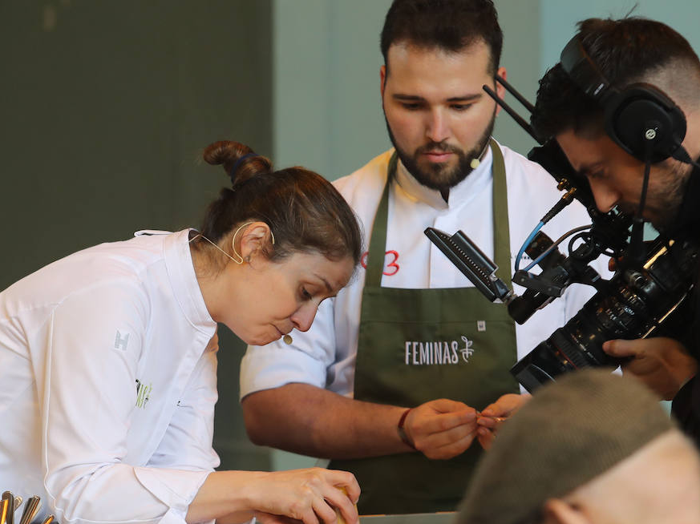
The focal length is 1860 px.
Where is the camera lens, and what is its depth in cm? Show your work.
Location: (613, 315)
Edge pixels: (521, 383), (695, 253)
Size in the image = sqrt((695 - 521)^2 + (383 - 253)^2) = 217 px
True size ≈ 28.6 cm
Depth = focal length * true size / size in the image = 1860 * 28.6 / 217 = 245.1 cm
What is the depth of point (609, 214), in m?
2.485
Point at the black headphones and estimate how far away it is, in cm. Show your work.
Location: (630, 110)
Edge pixels: (562, 50), (689, 161)
Size in the image = sqrt((689 - 562)^2 + (161 - 50)^2) = 169 px
True size ≈ 20.7 cm
Depth = focal length * true size / size in the image = 1860 * 20.7 / 169 = 227.8 cm
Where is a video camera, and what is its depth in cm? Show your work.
Location: (613, 296)
Edge pixels: (486, 91), (651, 333)
Size in the image = sqrt((651 - 486)^2 + (333 - 91)^2) = 293 px
True size ≈ 39.2 cm
Depth = focal length * true size / size in the image = 1860 * 39.2 / 293 = 248.8 cm
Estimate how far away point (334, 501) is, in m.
2.467
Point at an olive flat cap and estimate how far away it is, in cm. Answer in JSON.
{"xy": [553, 453], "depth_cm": 171.6}
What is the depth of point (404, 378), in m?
3.284
